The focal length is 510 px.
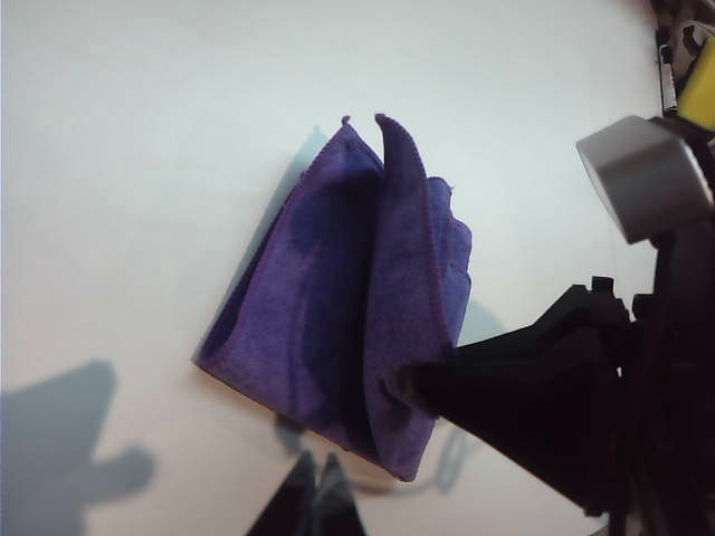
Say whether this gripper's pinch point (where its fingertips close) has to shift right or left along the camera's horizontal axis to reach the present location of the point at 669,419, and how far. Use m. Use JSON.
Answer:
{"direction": "right", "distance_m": 0.102}

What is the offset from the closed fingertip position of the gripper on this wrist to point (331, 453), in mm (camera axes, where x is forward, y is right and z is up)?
(186, -11, -64)

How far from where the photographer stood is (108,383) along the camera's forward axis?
0.218 meters

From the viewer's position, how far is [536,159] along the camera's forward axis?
0.466 meters

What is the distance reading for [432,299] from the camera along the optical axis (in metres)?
0.218

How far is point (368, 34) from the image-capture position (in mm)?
353

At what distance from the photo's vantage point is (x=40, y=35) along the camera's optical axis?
8.78 inches

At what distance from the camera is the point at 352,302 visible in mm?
291

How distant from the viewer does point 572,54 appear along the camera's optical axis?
0.545 meters

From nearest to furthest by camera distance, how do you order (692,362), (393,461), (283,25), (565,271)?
(692,362) → (393,461) → (283,25) → (565,271)

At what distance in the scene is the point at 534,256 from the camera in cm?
43.9

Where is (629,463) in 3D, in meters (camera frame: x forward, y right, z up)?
(0.160, 0.082, -0.061)

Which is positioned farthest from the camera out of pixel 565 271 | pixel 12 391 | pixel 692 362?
pixel 565 271

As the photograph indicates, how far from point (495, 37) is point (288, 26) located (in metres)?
0.224

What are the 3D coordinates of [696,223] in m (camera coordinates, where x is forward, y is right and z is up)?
(0.155, 0.100, 0.014)

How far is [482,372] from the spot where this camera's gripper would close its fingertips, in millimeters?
116

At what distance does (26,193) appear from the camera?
8.27 inches

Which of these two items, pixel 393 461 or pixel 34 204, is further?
pixel 393 461

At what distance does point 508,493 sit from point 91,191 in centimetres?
32.9

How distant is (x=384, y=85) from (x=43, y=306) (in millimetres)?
252

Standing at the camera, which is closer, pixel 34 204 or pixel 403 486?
pixel 34 204

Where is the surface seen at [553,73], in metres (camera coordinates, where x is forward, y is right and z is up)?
(0.512, 0.187, 0.197)

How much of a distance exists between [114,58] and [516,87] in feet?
1.132

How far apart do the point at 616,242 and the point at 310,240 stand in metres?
0.391

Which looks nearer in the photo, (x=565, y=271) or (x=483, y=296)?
(x=483, y=296)

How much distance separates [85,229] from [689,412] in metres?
0.239

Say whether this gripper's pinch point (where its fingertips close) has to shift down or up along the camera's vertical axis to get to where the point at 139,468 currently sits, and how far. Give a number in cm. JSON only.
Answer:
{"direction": "down", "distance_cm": 4.8}
